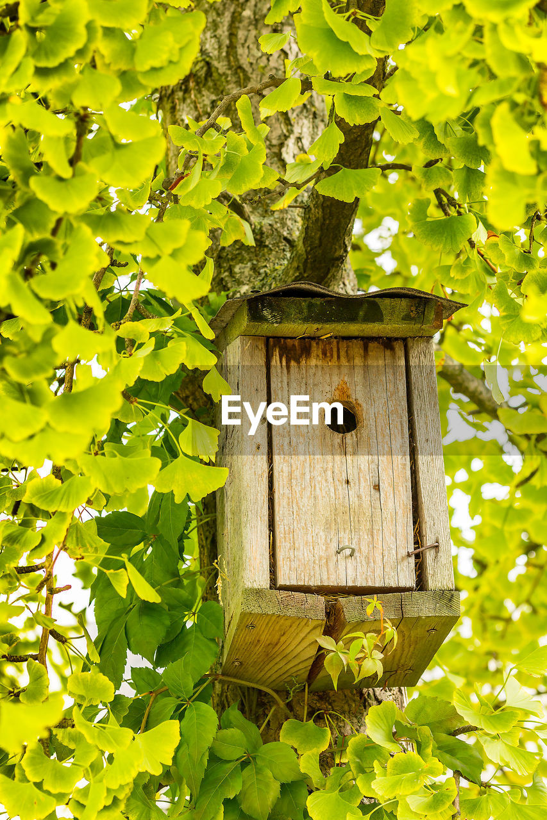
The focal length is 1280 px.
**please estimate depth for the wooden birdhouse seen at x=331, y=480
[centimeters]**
99.6 centimeters

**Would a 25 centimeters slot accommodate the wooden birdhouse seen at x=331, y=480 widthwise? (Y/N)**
Y

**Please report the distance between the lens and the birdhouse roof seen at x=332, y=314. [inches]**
39.5 inches

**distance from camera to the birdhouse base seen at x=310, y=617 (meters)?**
0.929 meters

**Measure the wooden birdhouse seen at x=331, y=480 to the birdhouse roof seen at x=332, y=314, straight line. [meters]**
0.129 meters

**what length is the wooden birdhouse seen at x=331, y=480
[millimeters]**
307 millimeters

